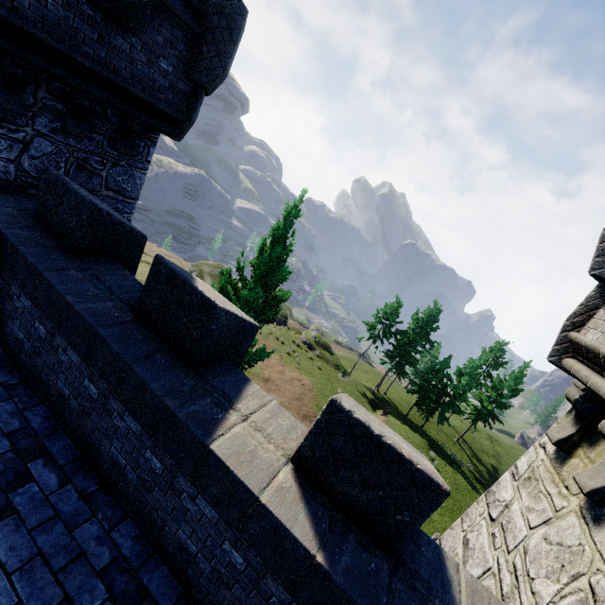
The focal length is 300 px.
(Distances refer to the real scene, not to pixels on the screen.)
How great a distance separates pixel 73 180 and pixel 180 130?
2.65m

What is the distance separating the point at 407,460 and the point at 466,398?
115 ft

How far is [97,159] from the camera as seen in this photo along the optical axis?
680 cm

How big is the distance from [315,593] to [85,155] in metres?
8.48

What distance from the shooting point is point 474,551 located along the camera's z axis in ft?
13.9

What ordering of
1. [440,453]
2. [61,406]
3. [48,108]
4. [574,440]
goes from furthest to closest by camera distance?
[440,453]
[48,108]
[61,406]
[574,440]

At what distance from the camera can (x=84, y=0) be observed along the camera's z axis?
4.92m

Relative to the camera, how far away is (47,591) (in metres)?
2.89

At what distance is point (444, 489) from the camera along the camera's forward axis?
2.75 meters

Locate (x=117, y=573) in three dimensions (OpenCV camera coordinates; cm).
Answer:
(-198, 290, 324)

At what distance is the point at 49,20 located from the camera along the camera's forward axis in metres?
4.75

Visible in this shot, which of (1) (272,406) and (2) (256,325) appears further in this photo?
(2) (256,325)

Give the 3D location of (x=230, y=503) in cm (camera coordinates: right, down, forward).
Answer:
(-72, 201, 303)

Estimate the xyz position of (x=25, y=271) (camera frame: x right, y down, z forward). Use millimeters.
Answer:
(-3995, -444, 4371)

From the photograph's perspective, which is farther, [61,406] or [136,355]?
[61,406]

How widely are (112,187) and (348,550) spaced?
8.54 metres

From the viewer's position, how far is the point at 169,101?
22.5 ft

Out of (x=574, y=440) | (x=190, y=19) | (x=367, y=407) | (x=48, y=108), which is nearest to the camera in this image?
(x=574, y=440)

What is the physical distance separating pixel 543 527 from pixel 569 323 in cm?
281

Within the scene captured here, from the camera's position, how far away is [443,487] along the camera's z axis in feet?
9.05

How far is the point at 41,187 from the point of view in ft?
16.9

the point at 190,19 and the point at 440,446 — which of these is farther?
the point at 440,446

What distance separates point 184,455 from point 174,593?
1.54 m
